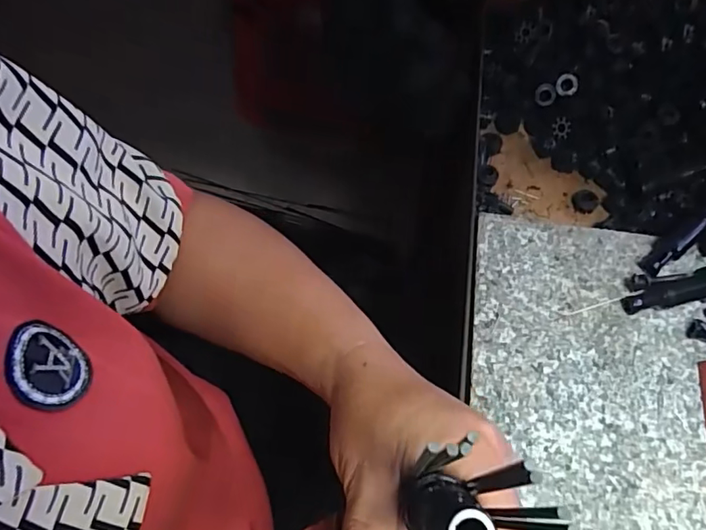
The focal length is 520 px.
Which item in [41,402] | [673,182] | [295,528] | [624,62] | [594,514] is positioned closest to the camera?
[41,402]

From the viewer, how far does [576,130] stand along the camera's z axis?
17.59 inches

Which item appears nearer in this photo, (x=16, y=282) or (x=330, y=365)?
(x=16, y=282)

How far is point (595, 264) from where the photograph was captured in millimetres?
376

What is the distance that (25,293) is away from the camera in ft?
0.74

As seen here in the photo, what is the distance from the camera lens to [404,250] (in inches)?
53.81

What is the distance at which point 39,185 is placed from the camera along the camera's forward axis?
0.24 m

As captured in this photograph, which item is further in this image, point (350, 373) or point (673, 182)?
point (673, 182)

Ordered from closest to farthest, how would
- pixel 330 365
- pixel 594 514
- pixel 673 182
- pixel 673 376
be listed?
pixel 330 365 < pixel 594 514 < pixel 673 376 < pixel 673 182

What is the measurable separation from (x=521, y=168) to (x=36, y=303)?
366 millimetres

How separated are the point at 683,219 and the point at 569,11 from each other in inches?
8.42

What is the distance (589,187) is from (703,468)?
0.752ft

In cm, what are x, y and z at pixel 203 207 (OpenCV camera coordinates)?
(-9.6, -3.7, 34.9)

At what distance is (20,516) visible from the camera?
19.7 centimetres

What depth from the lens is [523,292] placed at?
0.36 meters

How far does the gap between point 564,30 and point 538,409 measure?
345mm

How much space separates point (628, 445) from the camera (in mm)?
317

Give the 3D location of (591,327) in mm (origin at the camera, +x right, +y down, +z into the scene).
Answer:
(165, 43, 352)

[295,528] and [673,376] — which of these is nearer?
[673,376]

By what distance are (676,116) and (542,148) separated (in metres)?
0.12

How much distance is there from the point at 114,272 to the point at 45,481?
113mm

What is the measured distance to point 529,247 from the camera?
380 mm

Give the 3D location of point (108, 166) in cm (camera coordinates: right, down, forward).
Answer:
(-13.2, -5.3, 29.4)
